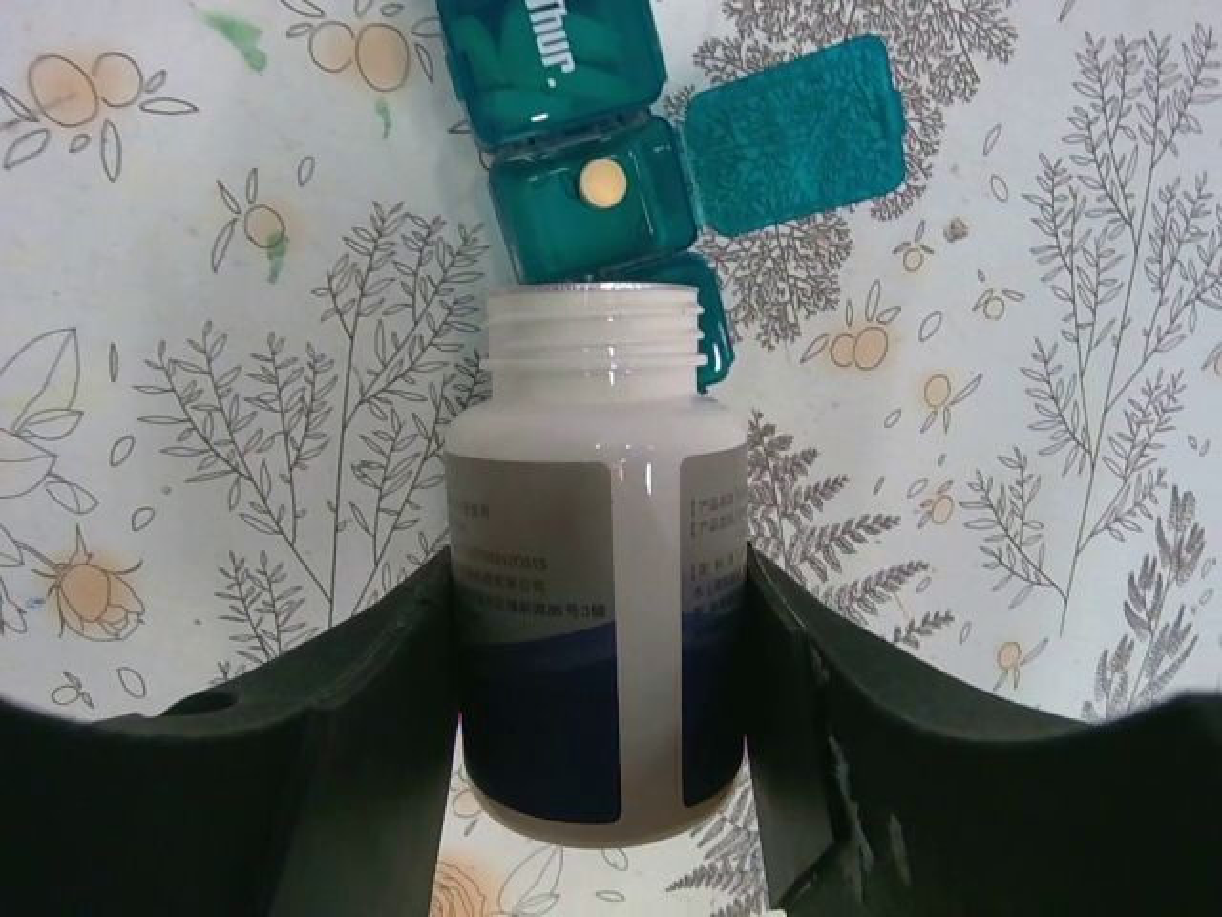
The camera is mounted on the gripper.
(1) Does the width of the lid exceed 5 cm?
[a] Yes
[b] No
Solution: b
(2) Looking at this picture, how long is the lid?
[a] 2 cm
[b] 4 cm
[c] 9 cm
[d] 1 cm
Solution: b
